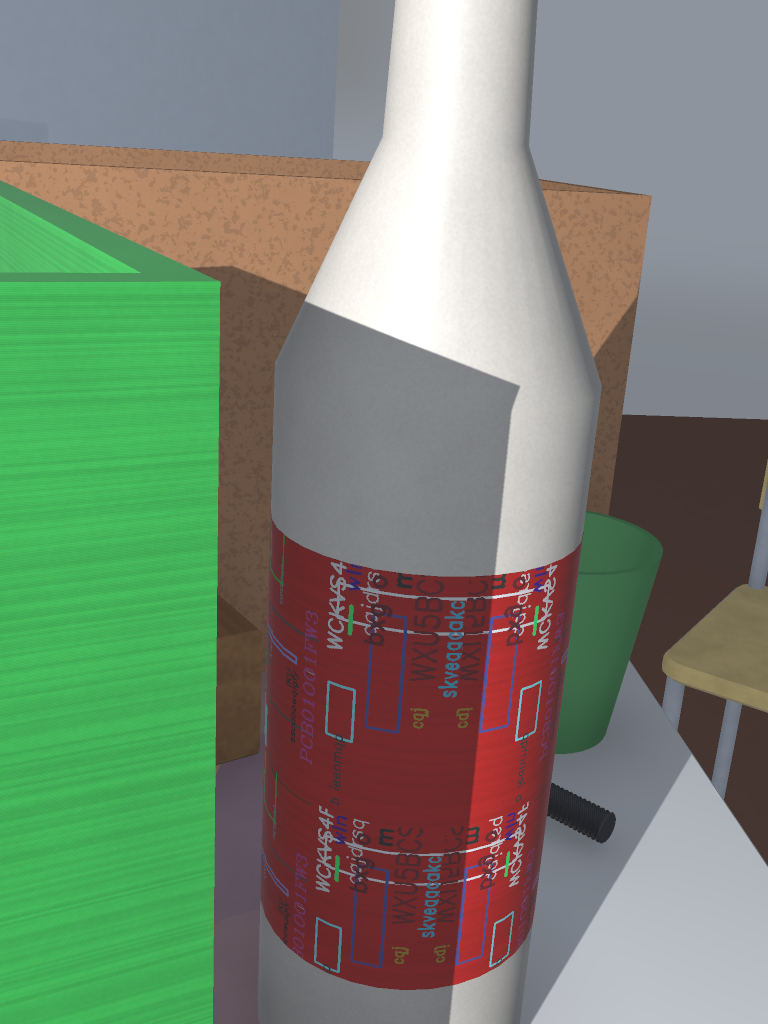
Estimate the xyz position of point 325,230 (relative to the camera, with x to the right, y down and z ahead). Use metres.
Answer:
(-0.024, -0.114, 0.439)

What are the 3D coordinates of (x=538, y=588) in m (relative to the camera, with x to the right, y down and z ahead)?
(0.034, 0.017, 0.239)

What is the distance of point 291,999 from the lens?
0.281 m

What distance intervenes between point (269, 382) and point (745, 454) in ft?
14.382

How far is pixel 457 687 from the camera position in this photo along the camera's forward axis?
239 mm

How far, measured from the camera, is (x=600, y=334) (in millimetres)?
481

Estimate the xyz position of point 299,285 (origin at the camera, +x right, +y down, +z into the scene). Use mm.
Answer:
(-35, -93, 444)

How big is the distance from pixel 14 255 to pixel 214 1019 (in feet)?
0.701

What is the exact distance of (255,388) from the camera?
454 millimetres

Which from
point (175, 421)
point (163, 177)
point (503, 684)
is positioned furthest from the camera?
point (163, 177)

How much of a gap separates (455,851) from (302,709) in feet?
0.161

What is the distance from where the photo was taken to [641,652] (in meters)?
2.693

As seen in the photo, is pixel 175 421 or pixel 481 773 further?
pixel 481 773

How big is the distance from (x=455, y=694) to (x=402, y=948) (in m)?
0.070

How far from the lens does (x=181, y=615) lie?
0.461 ft

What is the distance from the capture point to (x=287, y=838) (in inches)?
10.54

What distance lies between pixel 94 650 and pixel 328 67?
5.769 m

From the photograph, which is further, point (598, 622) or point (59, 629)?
point (598, 622)

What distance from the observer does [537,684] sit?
0.250 m

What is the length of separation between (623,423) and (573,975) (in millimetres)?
4746

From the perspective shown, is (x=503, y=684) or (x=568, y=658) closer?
(x=503, y=684)

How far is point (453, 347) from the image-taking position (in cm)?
21.8

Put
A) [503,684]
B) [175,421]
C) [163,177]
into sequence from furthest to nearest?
[163,177] → [503,684] → [175,421]
